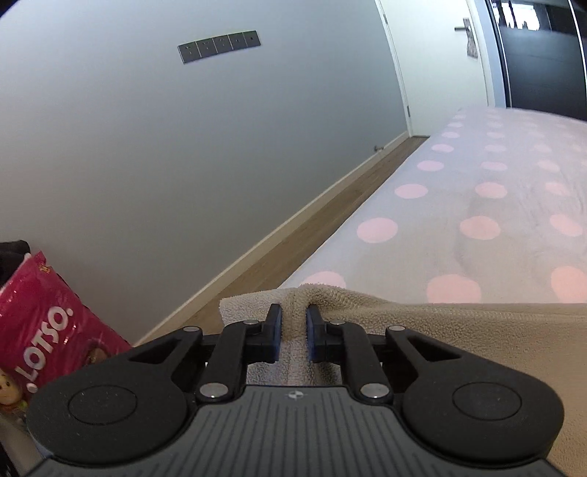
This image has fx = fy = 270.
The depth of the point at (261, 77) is 111.4 centimetres.
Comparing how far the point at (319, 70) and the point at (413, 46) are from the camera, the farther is the point at (413, 46).
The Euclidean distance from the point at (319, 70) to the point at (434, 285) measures 145.1 centimetres.
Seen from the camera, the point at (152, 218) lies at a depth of 97.3 centimetres.
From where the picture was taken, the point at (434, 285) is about 32.2 centimetres away.
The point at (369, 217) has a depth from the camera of 49.1 centimetres.
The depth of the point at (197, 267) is 116.8 centimetres.
